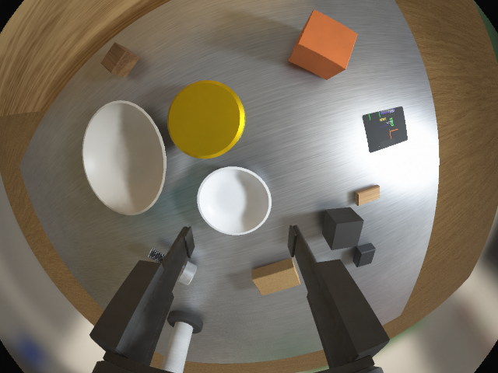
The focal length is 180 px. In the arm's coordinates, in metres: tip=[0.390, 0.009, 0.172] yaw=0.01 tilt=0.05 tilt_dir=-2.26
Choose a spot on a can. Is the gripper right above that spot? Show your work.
Can: at (205, 119)
Spot straight below the gripper: (244, 201)
Gap right in the picture ≈ -0.035 m
Gap up in the picture ≈ 0.103 m
Picture right, in the arm's axes = (cos(yaw), sin(yaw)) = (cos(0.01), sin(0.01)) = (1.000, 0.010)
Picture up, in the arm's axes = (-sin(yaw), cos(yaw)) = (-0.010, 1.000)
Move = gap right × picture right + gap up × picture up = -0.035 × (1.000, 0.010) + 0.103 × (-0.010, 1.000) = (-0.036, 0.103) m
Goal = tip + move = (0.390, 0.009) + (-0.036, 0.103) = (0.354, 0.112) m
Distance to move = √((-0.036)² + 0.103²) = 0.109 m
Lined up (within 0.02 m)? 0.109 ≥ 0.02, so no
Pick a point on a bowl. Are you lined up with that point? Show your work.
Bowl: at (234, 200)
Spot straight below the gripper: (244, 201)
Gap right in the picture ≈ -0.013 m
Gap up in the picture ≈ 0.000 m
Picture right, in the arm's axes = (cos(yaw), sin(yaw)) = (cos(0.01), sin(0.01)) = (1.000, 0.010)
Picture up, in the arm's axes = (-sin(yaw), cos(yaw)) = (-0.010, 1.000)
Move = gap right × picture right + gap up × picture up = -0.013 × (1.000, 0.010) + 0.000 × (-0.010, 1.000) = (-0.013, 0.000) m
Goal = tip + move = (0.390, 0.009) + (-0.013, 0.000) = (0.377, 0.009) m
Distance to move = √((-0.013)² + 0.000²) = 0.013 m
Lined up (within 0.02 m)? 0.013 < 0.02, so yes
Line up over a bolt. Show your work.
Bolt: at (185, 271)
Spot straight below the gripper: (244, 201)
Gap right in the picture ≈ -0.092 m
Gap up in the picture ≈ -0.108 m
Picture right, in the arm's axes = (cos(yaw), sin(yaw)) = (cos(0.01), sin(0.01)) = (1.000, 0.010)
Picture up, in the arm's axes = (-sin(yaw), cos(yaw)) = (-0.010, 1.000)
Move = gap right × picture right + gap up × picture up = -0.092 × (1.000, 0.010) + (-0.108) × (-0.010, 1.000) = (-0.091, -0.109) m
Goal = tip + move = (0.390, 0.009) + (-0.091, -0.109) = (0.299, -0.100) m
Distance to move = √((-0.091)² + (-0.109)²) = 0.142 m
Lined up before the move (within 0.02 m)? 0.142 ≥ 0.02, so no
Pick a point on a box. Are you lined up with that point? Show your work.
Box: at (275, 277)
Spot straight below the gripper: (244, 201)
Gap right in the picture ≈ 0.046 m
Gap up in the picture ≈ -0.120 m
Picture right, in the arm's axes = (cos(yaw), sin(yaw)) = (cos(0.01), sin(0.01)) = (1.000, 0.010)
Picture up, in the arm's axes = (-sin(yaw), cos(yaw)) = (-0.010, 1.000)
Move = gap right × picture right + gap up × picture up = 0.046 × (1.000, 0.010) + (-0.120) × (-0.010, 1.000) = (0.047, -0.120) m
Goal = tip + move = (0.390, 0.009) + (0.047, -0.120) = (0.437, -0.111) m
Distance to move = √(0.047² + (-0.120)²) = 0.129 m
Lined up (within 0.02 m)? 0.129 ≥ 0.02, so no
